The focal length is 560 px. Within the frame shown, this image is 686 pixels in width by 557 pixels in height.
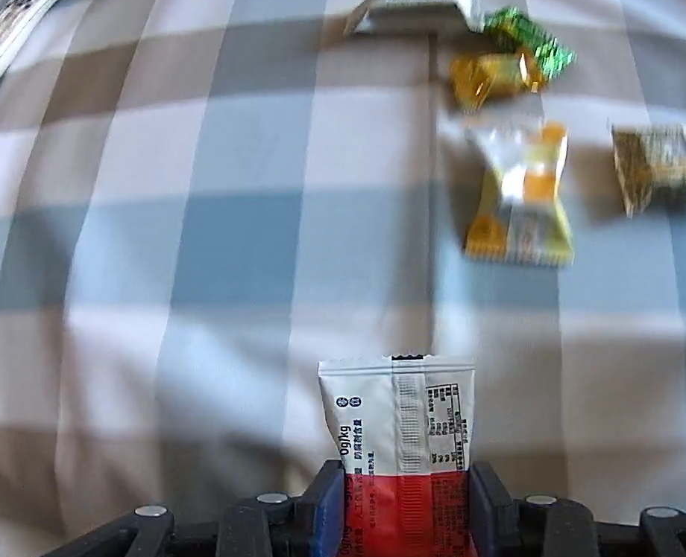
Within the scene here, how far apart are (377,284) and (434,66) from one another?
133 millimetres

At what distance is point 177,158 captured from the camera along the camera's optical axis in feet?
0.972

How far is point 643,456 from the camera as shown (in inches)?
8.27

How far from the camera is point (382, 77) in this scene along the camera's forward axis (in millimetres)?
298

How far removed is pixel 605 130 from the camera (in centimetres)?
27.1

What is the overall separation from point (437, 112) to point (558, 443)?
0.177 metres

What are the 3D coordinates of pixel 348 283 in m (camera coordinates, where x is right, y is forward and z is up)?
(0.003, 0.258, -0.002)

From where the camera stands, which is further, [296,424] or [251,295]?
[251,295]

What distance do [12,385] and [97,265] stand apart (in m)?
0.083

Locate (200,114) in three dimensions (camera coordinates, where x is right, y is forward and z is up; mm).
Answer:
(-83, 305, 96)

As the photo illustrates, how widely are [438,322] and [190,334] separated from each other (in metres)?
0.117

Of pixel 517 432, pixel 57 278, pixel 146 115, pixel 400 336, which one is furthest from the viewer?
pixel 146 115

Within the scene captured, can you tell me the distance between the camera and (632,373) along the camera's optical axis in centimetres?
22.6

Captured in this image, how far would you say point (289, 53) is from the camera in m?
0.312

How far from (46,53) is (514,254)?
35.8 cm

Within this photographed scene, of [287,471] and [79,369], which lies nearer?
[287,471]

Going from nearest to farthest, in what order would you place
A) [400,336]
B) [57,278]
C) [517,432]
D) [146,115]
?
[517,432], [400,336], [57,278], [146,115]

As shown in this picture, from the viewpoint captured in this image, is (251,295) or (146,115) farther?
(146,115)

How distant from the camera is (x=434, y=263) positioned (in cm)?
25.2

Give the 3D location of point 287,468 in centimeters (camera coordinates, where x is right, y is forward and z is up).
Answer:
(-2.5, 23.0, -8.1)

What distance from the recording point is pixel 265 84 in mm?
306

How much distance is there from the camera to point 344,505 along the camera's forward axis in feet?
0.437

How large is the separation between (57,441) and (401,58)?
278 mm
